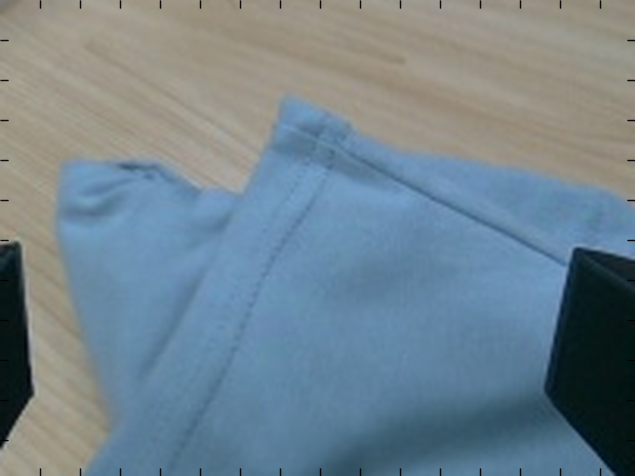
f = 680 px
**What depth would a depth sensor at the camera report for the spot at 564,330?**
The camera is 10.1 cm from the spot at 564,330.

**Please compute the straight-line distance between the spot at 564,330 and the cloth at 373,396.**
roughly 10.7 cm

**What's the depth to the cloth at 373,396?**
I'd estimate 20.1 cm.

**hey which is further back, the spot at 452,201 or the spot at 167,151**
That's the spot at 167,151.

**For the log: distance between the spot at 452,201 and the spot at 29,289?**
Roughly 15.3 cm in a straight line.

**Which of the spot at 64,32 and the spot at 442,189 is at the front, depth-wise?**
The spot at 442,189 is closer to the camera.

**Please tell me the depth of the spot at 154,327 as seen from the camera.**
Looks like 21.7 cm.

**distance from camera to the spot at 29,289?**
Depth: 23.6 cm.

